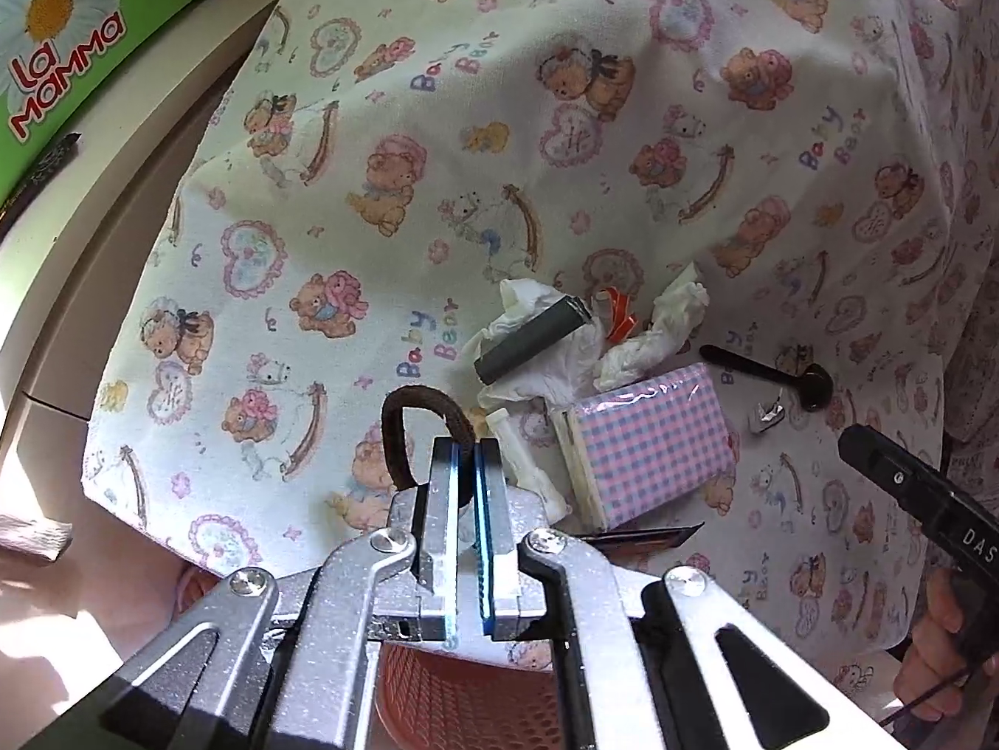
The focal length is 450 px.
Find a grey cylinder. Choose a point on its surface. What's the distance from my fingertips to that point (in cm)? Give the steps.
Where the fingertips would meet: pixel (457, 451), depth ≈ 13.1 cm
Grey cylinder: pixel (529, 336), depth ≈ 17.8 cm
Ahead = object depth - fingertip depth = 17.8 - 13.1 = 4.7 cm
Right of the fingertips ≈ 2.8 cm
Down from the fingertips ≈ -3.3 cm
Straight-line distance = √(ahead² + right² + down²) = √(4.7² + 2.8² + (-3.3)²) = 6.4 cm
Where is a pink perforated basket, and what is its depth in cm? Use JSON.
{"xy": [462, 713], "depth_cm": 39.2}
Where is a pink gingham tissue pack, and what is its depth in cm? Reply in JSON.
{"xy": [654, 440], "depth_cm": 16.6}
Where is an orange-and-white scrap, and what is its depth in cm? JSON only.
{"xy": [621, 314], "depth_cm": 19.0}
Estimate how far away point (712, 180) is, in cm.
16.8
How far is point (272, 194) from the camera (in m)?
0.187
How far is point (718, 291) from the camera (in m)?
0.203
